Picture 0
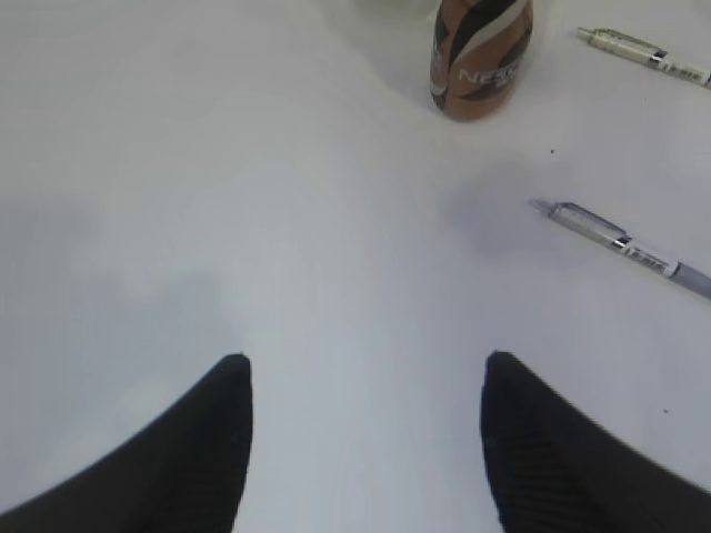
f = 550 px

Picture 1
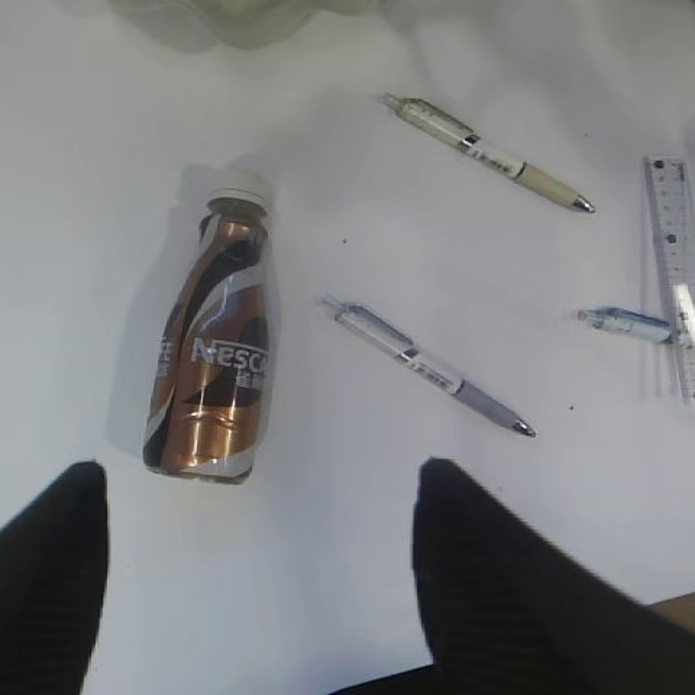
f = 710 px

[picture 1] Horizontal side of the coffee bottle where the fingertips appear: right
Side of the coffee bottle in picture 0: right.
